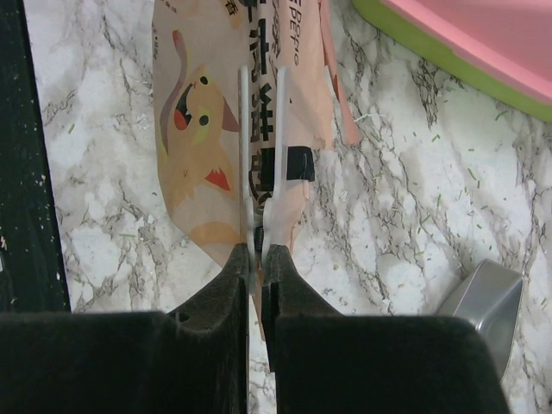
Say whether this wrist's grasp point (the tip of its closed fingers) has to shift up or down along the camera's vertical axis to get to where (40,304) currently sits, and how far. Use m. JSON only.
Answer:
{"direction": "down", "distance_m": 0.071}

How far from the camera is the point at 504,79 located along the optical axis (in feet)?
0.914

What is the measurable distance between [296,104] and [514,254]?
0.340m

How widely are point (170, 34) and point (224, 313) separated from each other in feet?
0.706

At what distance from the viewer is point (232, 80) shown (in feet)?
0.609

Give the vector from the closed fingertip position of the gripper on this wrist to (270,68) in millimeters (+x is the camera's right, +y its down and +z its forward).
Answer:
(3, -83, 9)

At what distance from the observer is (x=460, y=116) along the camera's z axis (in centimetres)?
35.8

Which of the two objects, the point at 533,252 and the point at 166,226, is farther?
the point at 533,252

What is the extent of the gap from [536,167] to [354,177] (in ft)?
0.695

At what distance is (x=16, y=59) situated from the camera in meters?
0.300

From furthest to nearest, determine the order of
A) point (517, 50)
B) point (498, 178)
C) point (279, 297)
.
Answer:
point (498, 178)
point (517, 50)
point (279, 297)

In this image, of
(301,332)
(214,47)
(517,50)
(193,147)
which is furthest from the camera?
(517,50)

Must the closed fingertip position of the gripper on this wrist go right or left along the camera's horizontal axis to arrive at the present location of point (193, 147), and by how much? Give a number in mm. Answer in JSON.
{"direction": "left", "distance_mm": 47}

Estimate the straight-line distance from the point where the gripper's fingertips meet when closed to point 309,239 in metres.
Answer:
0.197

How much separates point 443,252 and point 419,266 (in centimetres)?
3.1

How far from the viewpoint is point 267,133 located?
0.156m

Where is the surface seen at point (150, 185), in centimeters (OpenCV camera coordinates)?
(-12.0, -2.1, 32.0)

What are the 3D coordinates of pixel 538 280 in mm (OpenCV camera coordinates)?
(296, 82, 381)

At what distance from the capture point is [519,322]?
0.380m

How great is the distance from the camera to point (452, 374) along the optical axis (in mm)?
31

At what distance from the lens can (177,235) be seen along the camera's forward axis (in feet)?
1.069

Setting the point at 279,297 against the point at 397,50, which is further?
the point at 397,50

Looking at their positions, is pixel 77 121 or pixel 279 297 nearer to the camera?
pixel 279 297

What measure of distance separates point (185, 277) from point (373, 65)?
0.282m

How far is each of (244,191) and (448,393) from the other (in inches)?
5.21

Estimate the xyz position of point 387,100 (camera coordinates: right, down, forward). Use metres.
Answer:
(0.113, -0.111, 0.346)

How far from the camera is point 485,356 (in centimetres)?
3.2
